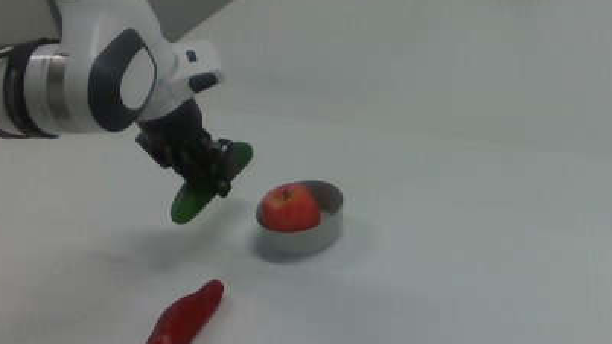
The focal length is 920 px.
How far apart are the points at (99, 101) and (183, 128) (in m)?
0.18
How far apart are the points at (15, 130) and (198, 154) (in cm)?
23.8
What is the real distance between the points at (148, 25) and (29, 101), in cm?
15.1
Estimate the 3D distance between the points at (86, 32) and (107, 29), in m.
0.02
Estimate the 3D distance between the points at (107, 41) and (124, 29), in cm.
3.0
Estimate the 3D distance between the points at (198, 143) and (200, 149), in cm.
1.1
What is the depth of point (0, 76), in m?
0.95
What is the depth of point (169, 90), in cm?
105.6
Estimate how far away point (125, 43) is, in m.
0.96
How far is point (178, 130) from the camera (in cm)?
110.4
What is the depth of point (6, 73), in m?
0.95
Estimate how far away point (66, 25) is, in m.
0.95
